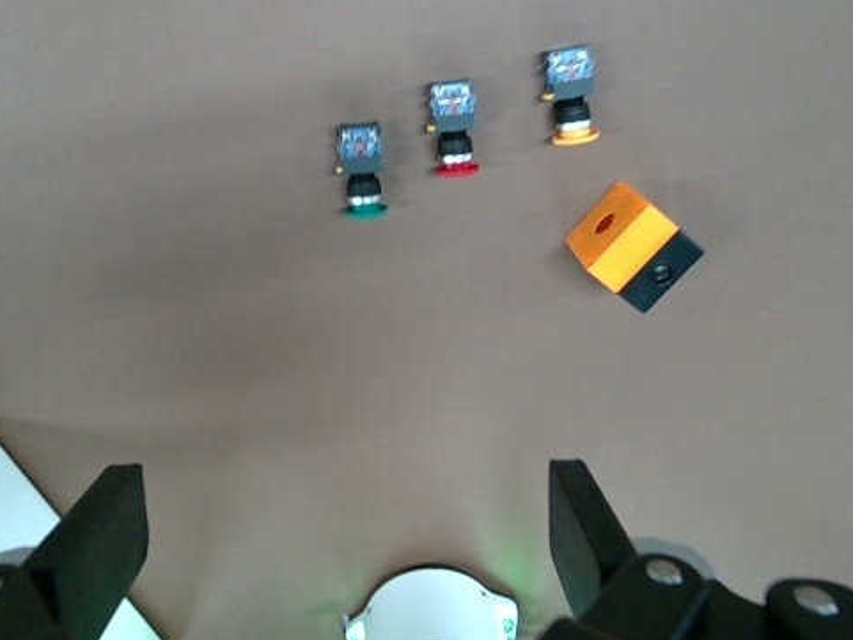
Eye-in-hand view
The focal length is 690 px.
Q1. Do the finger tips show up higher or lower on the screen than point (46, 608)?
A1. higher

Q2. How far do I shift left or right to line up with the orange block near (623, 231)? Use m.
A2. 0.195 m to the right

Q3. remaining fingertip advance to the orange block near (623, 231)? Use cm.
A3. 37.6 cm

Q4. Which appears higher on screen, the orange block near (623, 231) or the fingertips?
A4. the orange block near (623, 231)

